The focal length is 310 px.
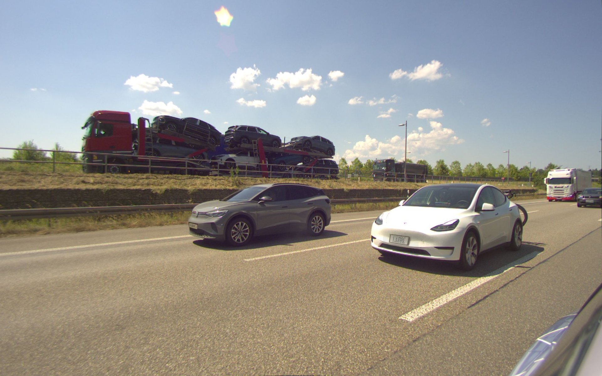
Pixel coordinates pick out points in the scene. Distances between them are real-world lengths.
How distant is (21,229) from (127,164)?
680cm

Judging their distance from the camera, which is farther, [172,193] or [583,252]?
[172,193]

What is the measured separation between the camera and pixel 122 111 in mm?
17871

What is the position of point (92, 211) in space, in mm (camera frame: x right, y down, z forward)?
(-7169, 909, 10939)

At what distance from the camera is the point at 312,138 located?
27.8 m

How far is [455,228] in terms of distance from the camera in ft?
18.3

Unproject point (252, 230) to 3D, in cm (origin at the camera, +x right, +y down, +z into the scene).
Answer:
(-119, 118, 824)

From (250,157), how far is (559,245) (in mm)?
18965

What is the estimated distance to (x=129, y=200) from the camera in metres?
14.5

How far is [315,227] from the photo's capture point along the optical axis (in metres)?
9.74

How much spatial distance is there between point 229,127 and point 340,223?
47.0ft

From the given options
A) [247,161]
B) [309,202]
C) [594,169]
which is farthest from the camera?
[594,169]

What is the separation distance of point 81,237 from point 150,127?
11.1m

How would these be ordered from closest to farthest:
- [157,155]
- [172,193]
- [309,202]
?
[309,202] < [172,193] < [157,155]

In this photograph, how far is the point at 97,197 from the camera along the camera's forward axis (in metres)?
13.7

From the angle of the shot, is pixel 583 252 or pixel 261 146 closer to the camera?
pixel 583 252

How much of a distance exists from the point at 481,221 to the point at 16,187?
15.6 m

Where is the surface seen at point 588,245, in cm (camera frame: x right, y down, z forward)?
(740, 150, 788)

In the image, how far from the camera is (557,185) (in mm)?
36922

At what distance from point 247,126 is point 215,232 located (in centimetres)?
1633

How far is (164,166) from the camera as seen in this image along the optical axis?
17.1 metres

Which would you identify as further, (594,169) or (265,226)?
(594,169)

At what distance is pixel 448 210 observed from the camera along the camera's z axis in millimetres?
6136
